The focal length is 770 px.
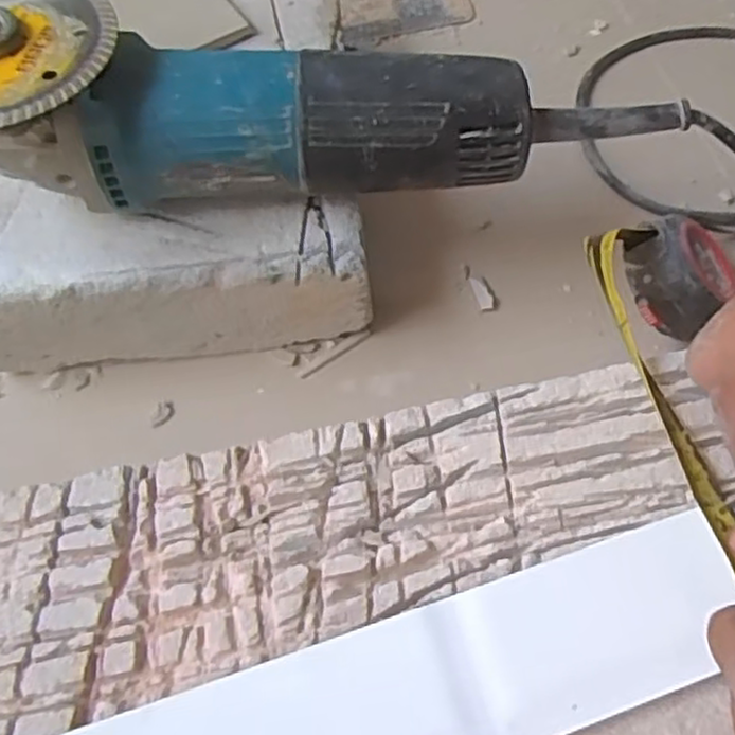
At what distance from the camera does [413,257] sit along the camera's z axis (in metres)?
0.429

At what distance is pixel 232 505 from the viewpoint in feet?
0.977

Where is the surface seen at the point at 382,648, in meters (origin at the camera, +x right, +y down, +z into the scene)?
(0.006, 0.089, 0.262)

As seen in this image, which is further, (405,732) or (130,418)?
(130,418)

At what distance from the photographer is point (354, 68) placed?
0.314 meters

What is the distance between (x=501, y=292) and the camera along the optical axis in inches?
16.37

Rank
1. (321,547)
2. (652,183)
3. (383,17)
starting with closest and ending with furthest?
(321,547), (652,183), (383,17)

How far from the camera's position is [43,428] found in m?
0.395

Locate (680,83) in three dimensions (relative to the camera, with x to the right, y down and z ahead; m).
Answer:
(0.211, -0.191, 0.487)

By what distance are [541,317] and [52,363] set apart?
0.830ft

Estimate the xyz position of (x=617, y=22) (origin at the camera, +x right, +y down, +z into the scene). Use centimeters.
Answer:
(17.8, -24.5, 51.0)

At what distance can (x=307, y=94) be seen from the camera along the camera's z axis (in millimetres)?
308

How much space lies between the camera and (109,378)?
403mm

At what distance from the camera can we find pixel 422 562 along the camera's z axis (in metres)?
0.288

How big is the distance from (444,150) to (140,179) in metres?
0.129

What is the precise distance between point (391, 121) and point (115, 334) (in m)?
0.169

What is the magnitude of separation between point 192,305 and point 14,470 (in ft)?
0.388

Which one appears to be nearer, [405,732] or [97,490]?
[405,732]

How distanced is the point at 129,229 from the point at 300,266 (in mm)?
82

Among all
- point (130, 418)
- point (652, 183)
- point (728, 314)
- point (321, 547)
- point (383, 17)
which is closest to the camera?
point (728, 314)

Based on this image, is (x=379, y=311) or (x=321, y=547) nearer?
(x=321, y=547)

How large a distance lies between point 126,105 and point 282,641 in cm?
21.0

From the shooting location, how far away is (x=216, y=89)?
308mm
